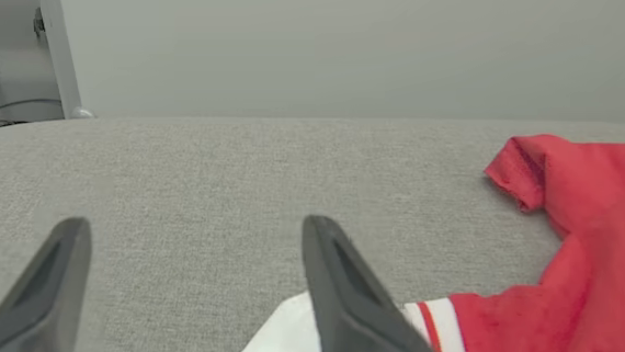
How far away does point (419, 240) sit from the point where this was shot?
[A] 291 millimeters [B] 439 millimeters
A

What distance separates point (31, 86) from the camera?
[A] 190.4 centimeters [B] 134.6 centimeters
B

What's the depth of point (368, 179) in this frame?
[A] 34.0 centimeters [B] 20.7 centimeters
A

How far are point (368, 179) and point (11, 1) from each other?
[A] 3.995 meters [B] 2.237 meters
B

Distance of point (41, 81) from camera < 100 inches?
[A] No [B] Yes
B

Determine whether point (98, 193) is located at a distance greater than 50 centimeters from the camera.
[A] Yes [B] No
B

